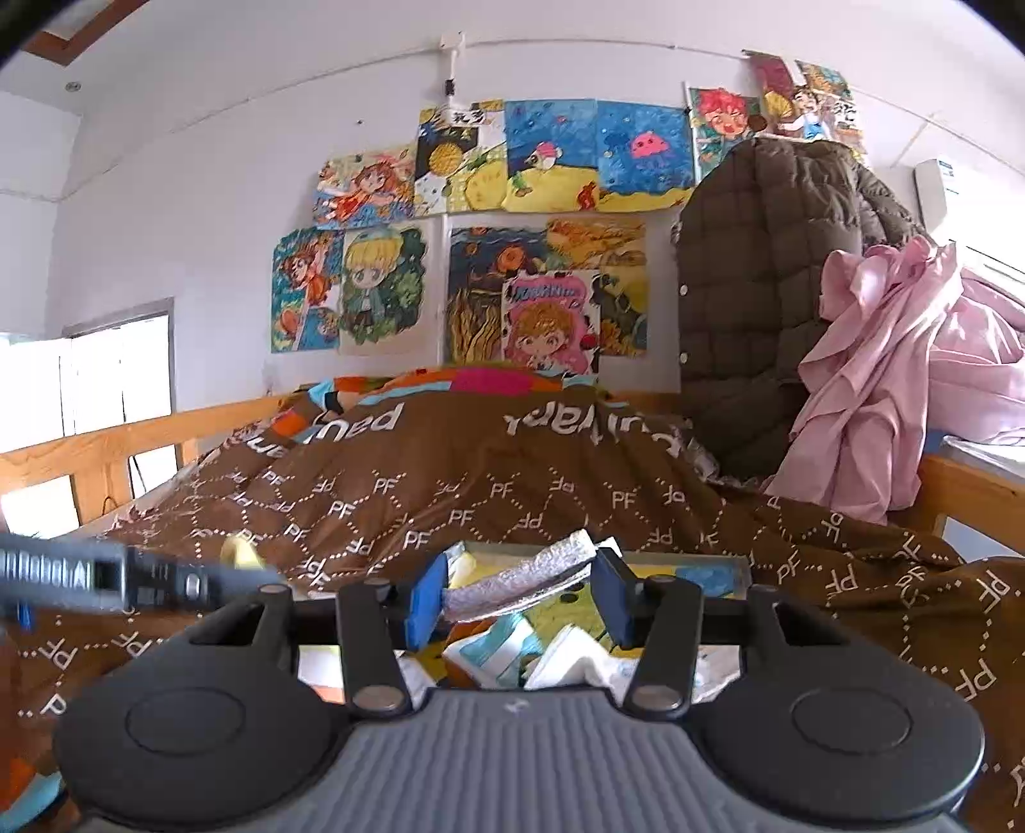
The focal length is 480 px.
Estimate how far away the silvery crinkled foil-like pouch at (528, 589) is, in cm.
14.5
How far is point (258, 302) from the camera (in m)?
1.280
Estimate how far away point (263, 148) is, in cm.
119.2
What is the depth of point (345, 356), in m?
1.274
